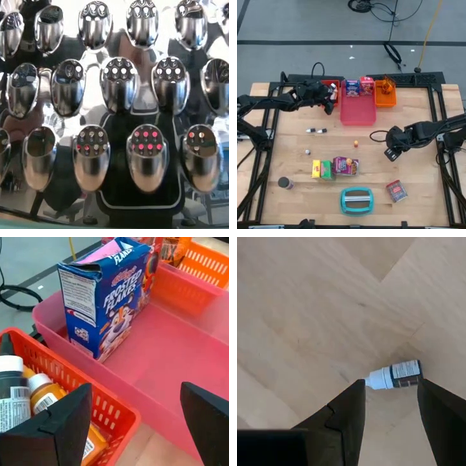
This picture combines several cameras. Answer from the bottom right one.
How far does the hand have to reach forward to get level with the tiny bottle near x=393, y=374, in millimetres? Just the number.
42
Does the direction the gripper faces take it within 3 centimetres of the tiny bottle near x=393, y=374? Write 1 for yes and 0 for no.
1
